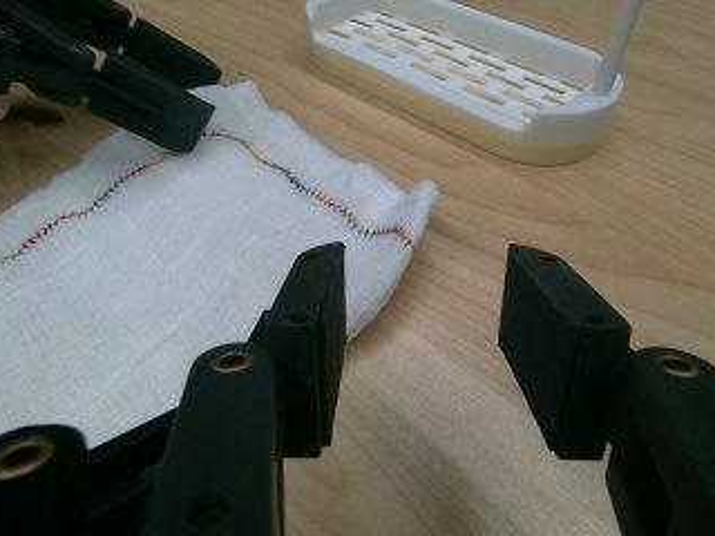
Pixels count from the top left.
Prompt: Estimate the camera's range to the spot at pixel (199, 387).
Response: 6.6cm.

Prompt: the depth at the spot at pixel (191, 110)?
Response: 18.8cm.

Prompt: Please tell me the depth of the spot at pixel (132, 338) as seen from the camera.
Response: 15.4cm.

